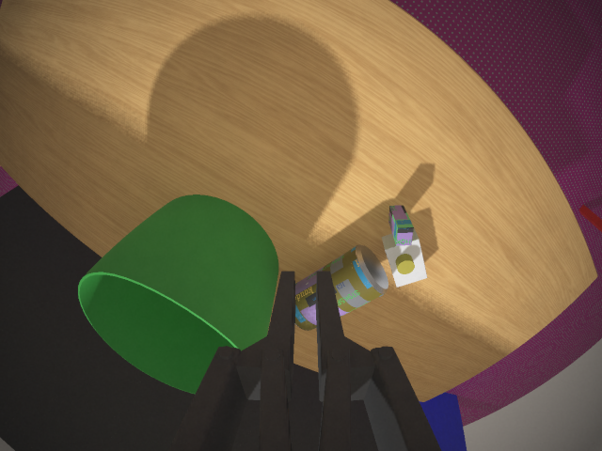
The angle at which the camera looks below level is 58 deg.
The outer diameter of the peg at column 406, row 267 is 21 mm.
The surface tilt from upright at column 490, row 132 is 90 deg.
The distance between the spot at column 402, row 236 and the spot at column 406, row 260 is 43 mm.
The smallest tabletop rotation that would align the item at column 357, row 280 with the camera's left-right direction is 43 deg.
